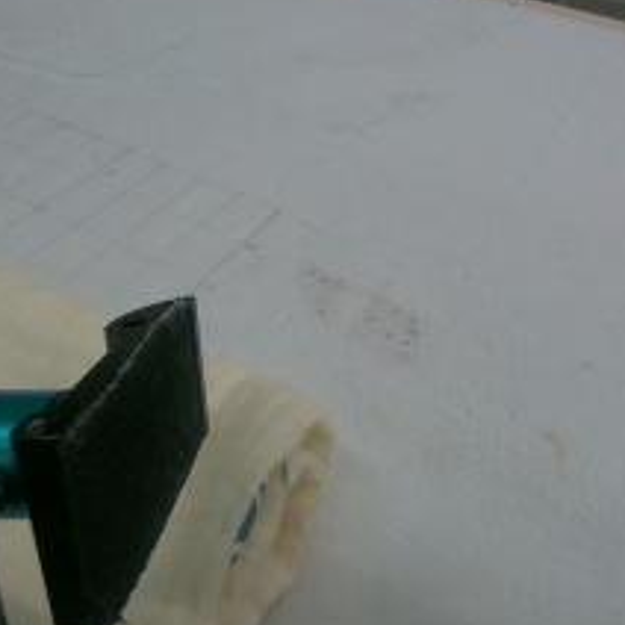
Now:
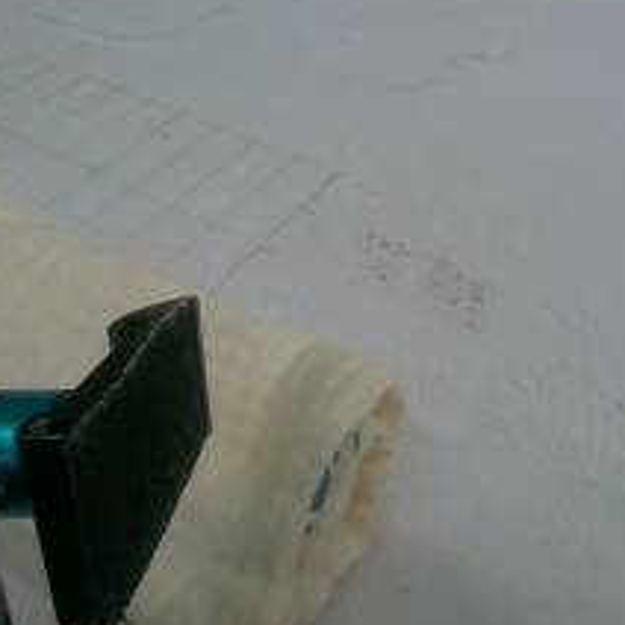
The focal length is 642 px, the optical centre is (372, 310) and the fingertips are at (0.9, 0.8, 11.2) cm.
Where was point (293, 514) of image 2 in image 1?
[219, 545]
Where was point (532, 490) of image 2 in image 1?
[458, 517]
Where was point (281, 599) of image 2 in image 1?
out of view
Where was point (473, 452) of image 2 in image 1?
[402, 481]
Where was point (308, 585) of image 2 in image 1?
[234, 614]
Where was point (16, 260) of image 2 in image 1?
out of view
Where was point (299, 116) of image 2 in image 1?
[245, 154]
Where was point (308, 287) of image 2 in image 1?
[248, 322]
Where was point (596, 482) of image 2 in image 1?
[520, 508]
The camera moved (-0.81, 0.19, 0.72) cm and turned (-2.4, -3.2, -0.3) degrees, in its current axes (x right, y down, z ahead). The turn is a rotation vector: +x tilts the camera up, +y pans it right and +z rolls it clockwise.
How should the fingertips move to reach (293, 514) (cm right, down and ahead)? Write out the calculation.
Match in image 1: (219, 545)
Lens distortion: small
Corrected for the turn = (219, 545) rotated by (2.4, 3.2, 0.3) degrees = (257, 512)
Shift in x = 257 - 293 = -36 px
Pixels from centre = 257 - 372 = -115 px
Depth = (focal length * move right - pixels from centre * move ahead) / shift = (642 * (-0.81) - (-115) * 0.72) / (-36) = (-520.02 - (-82.8)) / (-36) = -437.22 / (-36) = 12.1 cm
Right of the camera = (x - centre x) * depth / focal length = (293 - 372) * 12.1 / 642 = -1.5 cm
Down from the camera = (y - centre y) * depth / focal length = (514 - 310) * 12.1 / 642 = 3.8 cm
From the fingertips = (right, down, depth) - fingertips = (-1.5, 3.8, 12.1) - (0.9, 0.8, 11.2) = (-2.4, 3.0, 0.9) cm
Between the fingers? no
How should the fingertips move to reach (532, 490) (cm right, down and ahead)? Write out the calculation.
Match in image 1: (458, 517)
Lens distortion: small
Corrected for the turn = (458, 517) rotated by (2.4, 3.2, 0.3) degrees = (492, 490)
Shift in x = 492 - 532 = -40 px
Pixels from centre = 492 - 372 = 120 px
Depth = (focal length * move right - pixels from centre * move ahead) / shift = (642 * (-0.81) - 120 * 0.72) / (-40) = (-520.02 - 86.4) / (-40) = -606.42 / (-40) = 15.2 cm
Right of the camera = (x - centre x) * depth / focal length = (532 - 372) * 15.2 / 642 = 3.8 cm
Down from the camera = (y - centre y) * depth / focal length = (490 - 310) * 15.2 / 642 = 4.3 cm
From the fingertips = (right, down, depth) - fingertips = (3.8, 4.3, 15.2) - (0.9, 0.8, 11.2) = (2.9, 3.5, 4.0) cm
Between the fingers? no
